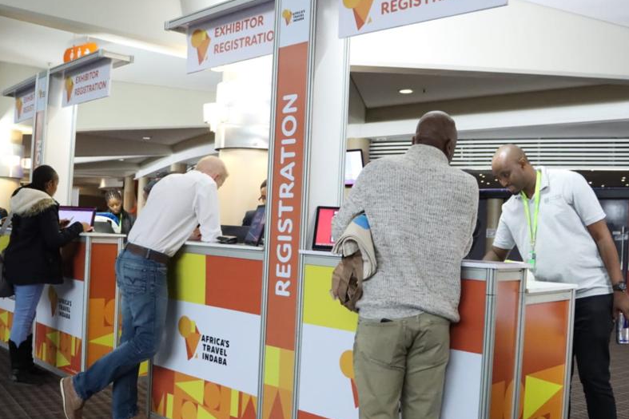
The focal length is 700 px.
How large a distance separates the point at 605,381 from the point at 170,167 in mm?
19911

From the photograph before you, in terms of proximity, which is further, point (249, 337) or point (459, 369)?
point (249, 337)

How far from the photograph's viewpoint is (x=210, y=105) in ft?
27.5

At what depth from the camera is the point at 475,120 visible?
1160 centimetres

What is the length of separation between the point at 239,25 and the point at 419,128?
180 cm

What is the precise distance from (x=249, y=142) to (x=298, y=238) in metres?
5.04

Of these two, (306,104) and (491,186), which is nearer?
(306,104)

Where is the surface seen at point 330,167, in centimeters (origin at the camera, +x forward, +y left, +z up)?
(335, -8, 20)

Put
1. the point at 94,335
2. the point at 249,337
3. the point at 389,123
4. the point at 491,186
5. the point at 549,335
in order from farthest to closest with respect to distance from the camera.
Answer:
the point at 491,186, the point at 389,123, the point at 94,335, the point at 249,337, the point at 549,335

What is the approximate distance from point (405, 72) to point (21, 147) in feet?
29.7

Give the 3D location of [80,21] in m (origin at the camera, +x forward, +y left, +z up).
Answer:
(8.67, 2.94, 2.37)

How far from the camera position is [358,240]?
7.53 feet

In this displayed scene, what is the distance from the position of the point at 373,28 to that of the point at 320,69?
1.09 ft

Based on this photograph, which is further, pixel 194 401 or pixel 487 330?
pixel 194 401

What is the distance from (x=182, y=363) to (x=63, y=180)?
5.66 metres

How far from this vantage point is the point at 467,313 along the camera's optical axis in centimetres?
244

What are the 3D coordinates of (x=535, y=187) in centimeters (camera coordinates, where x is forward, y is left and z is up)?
(318, -99, 10)

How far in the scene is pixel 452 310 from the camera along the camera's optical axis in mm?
2338

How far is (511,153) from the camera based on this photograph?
10.4ft

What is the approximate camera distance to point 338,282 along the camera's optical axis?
2.38m

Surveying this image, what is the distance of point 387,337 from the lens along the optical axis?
2.26 meters

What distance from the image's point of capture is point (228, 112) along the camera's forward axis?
26.8 feet

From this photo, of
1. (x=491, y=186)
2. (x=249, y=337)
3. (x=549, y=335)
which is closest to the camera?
(x=549, y=335)
